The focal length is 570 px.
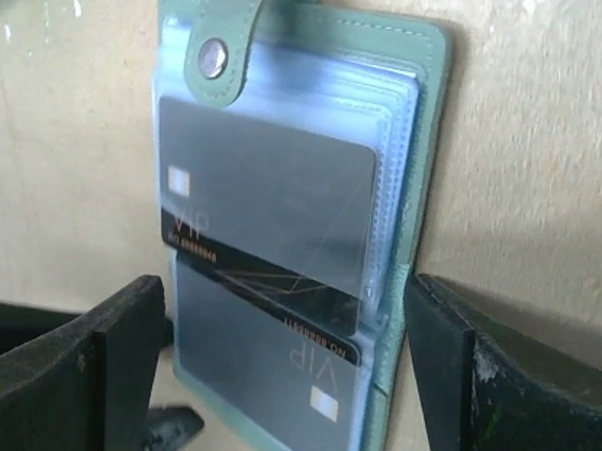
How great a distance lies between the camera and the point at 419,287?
5.43 inches

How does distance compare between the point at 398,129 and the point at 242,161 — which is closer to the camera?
the point at 398,129

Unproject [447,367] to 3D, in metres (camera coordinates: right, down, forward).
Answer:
(0.029, 0.028, 0.112)

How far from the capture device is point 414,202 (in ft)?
0.454

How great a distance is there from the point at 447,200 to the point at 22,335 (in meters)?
0.161

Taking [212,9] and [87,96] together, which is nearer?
[212,9]

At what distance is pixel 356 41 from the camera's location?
134mm

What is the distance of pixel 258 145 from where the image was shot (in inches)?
6.39

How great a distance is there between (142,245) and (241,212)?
8.4 cm

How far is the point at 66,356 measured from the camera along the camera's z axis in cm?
9.0

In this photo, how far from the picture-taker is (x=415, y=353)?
0.141 meters

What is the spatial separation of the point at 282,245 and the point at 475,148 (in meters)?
0.063

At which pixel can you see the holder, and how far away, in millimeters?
(418, 132), 131 millimeters

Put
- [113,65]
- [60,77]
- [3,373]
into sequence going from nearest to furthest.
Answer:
[3,373] < [113,65] < [60,77]

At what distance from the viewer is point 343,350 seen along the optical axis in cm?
16.5

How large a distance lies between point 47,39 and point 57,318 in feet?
0.405

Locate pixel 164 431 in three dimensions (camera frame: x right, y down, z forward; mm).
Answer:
(-45, 69, 188)

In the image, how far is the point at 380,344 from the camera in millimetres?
157
